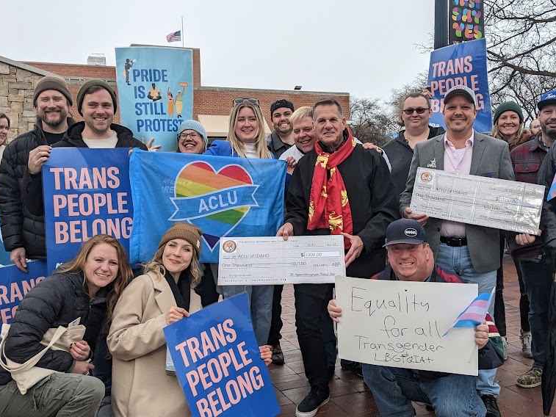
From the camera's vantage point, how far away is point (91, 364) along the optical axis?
3024 millimetres

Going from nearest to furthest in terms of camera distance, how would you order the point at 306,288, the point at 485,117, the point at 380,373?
the point at 380,373
the point at 306,288
the point at 485,117

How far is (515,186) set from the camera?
3.26 meters

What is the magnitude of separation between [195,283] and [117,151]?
1140mm

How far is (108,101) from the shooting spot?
375 centimetres

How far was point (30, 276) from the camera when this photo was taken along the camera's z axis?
3850mm

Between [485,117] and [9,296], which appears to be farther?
[485,117]

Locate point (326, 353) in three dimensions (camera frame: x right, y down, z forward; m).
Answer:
(0.34, 1.01, 3.70)

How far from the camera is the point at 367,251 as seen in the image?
3619mm

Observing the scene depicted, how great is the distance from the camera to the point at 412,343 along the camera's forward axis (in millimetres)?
2850

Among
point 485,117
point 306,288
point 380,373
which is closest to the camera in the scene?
point 380,373

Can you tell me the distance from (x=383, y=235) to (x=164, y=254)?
1436mm

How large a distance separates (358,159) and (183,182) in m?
1.26

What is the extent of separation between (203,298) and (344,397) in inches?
49.8

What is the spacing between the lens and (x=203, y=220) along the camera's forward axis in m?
3.90

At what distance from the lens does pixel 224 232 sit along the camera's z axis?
156 inches

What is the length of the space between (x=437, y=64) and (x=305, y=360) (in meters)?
3.74

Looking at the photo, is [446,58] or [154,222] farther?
[446,58]

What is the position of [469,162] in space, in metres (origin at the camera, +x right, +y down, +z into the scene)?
(1.26, -0.30, 3.48)

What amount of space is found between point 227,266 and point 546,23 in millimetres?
19157

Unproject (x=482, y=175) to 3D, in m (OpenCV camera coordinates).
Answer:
(1.32, -0.22, 3.41)

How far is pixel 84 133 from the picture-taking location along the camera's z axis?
3.85m

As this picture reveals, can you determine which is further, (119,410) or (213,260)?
(213,260)
